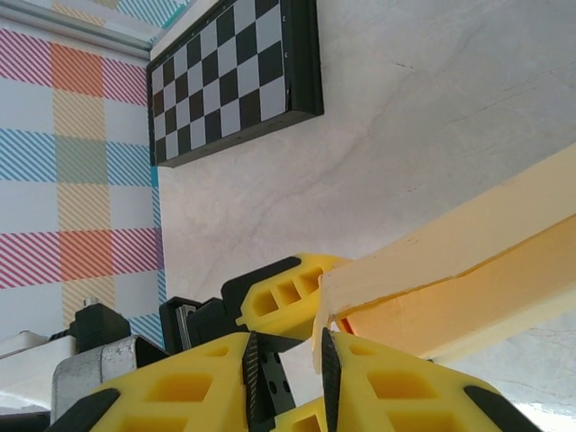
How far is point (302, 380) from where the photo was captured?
1.372ft

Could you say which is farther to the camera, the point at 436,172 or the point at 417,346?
the point at 436,172

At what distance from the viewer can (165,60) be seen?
574 mm

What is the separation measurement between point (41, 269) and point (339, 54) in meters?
0.578

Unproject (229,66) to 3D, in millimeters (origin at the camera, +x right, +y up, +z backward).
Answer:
(-69, 192, -447)

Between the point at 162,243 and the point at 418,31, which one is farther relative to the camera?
the point at 162,243

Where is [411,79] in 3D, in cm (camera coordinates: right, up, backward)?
(11.5, 12.4, -31.6)

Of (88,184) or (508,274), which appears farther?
(88,184)

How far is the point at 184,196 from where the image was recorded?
0.615m

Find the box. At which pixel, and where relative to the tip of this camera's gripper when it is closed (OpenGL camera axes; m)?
(468, 270), offset (0.056, 0.018, -0.017)

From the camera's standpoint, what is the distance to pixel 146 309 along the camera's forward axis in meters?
0.705

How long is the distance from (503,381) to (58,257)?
659mm

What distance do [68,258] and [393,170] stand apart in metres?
0.577

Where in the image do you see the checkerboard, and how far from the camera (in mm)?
(233,72), 439 mm

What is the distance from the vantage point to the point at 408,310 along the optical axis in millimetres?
118

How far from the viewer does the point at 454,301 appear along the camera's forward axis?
0.374ft

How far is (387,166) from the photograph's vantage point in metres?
0.335

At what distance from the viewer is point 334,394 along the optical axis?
0.247 ft

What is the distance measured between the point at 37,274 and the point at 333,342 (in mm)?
663
